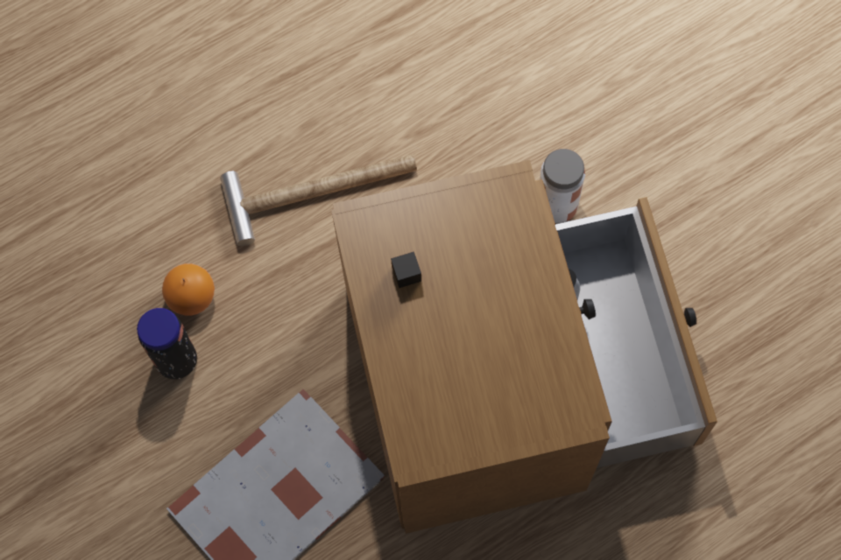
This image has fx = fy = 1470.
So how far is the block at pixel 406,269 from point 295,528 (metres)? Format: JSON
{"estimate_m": 0.44}
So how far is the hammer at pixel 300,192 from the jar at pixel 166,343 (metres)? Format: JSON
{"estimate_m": 0.34}
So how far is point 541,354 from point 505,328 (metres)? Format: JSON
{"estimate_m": 0.05}
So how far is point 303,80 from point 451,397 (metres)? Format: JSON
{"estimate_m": 0.69}
